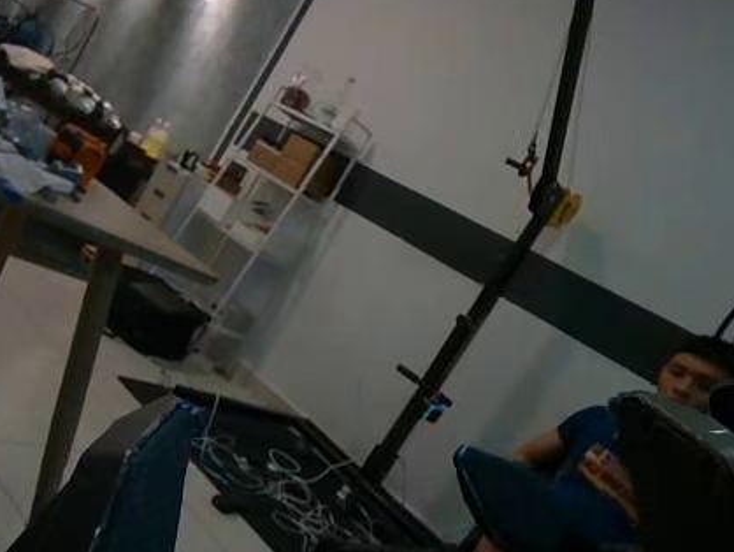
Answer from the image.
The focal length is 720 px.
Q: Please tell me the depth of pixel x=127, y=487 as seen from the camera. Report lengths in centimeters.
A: 7.8 centimeters
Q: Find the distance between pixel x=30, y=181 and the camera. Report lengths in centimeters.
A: 98.6 centimeters
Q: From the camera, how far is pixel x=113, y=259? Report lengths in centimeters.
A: 121.5 centimeters
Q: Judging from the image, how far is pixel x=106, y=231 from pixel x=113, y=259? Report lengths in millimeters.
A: 168 millimeters
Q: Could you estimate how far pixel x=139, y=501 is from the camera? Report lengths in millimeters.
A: 81 millimeters
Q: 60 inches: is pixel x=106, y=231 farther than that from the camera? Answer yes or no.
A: No
